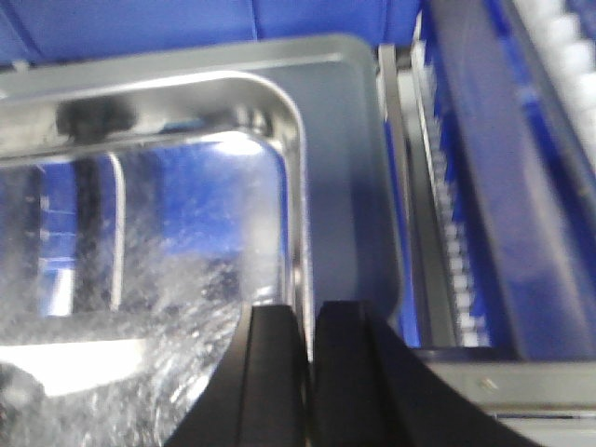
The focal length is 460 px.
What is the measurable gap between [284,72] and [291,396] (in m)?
0.260

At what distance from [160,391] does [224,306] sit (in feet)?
0.191

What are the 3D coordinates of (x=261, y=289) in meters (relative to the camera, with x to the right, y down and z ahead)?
(-0.022, 0.048, 0.282)

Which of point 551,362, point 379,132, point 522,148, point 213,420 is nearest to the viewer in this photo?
point 213,420

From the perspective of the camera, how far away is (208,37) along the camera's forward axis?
1.040ft

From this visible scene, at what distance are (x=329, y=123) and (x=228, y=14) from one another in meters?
0.101

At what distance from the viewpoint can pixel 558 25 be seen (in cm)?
30.8

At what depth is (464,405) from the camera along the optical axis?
0.072 m

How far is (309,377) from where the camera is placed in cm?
8.9

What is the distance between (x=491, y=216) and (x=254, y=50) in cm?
18.6

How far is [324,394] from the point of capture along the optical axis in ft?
0.265

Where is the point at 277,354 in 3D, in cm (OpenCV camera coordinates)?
(-0.4, 2.8, 9.1)

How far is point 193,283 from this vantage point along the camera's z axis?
0.282 meters

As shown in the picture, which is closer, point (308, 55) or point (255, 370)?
point (255, 370)

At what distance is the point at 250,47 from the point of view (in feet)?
1.029

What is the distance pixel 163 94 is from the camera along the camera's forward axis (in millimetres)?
289

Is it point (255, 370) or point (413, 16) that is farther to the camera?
point (413, 16)

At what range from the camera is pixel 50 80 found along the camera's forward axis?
30.0 centimetres

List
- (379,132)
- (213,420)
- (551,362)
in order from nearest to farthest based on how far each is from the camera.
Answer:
(213,420) → (551,362) → (379,132)

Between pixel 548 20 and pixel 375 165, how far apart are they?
159mm

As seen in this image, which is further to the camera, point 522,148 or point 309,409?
point 522,148

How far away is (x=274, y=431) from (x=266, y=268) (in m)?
0.212

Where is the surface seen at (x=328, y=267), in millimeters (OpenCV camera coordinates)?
(17, 31, 248)
